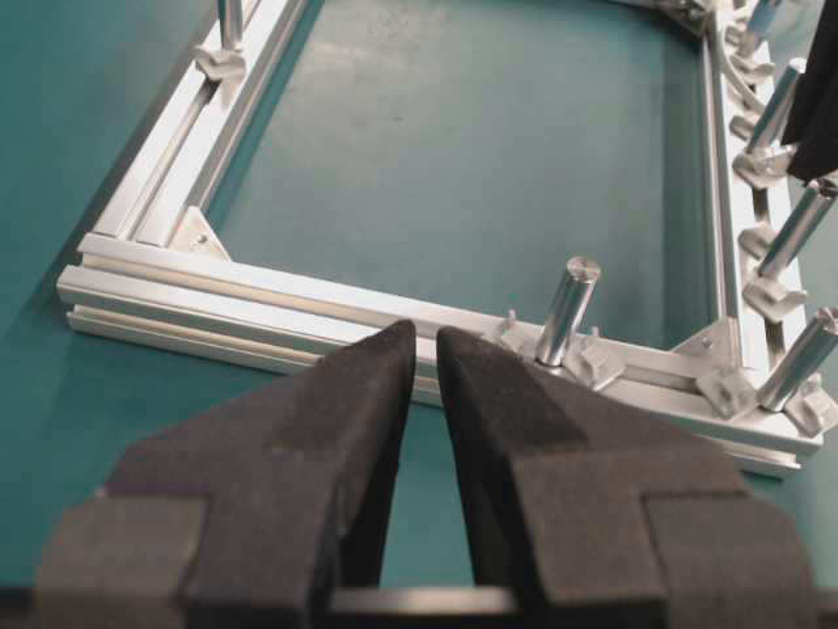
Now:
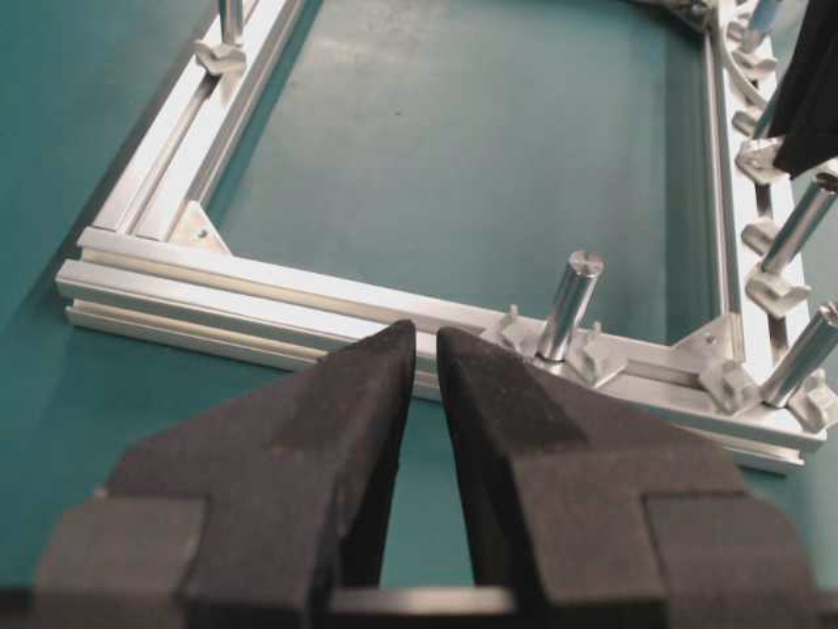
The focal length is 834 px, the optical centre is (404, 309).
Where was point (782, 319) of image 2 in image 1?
[779, 323]
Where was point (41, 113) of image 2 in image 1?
[41, 118]
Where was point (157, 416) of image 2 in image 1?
[158, 420]
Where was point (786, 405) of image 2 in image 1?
[782, 409]
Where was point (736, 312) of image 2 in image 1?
[733, 317]
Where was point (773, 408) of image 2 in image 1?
[769, 412]
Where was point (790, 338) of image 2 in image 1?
[786, 342]
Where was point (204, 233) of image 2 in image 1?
[205, 239]
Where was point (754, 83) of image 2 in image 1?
[752, 87]
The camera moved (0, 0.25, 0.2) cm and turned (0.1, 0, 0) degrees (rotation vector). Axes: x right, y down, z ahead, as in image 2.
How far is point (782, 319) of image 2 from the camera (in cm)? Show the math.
Match in image 1: (779, 323)
Lens distortion: small
Without the rotation = (779, 323) rotated by (-0.1, 0, 0) degrees = (779, 324)
Parallax in y = 324 - 319 = 5 px, too small to triangulate
Depth ~ 35.6 cm
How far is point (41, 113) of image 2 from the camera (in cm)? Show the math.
Match in image 1: (41, 118)
Lens distortion: small
Without the rotation = (41, 118) rotated by (-0.1, 0, 0) degrees = (41, 120)
Parallax in y = 120 - 113 = 7 px, too small to triangulate
Depth ~ 42.2 cm
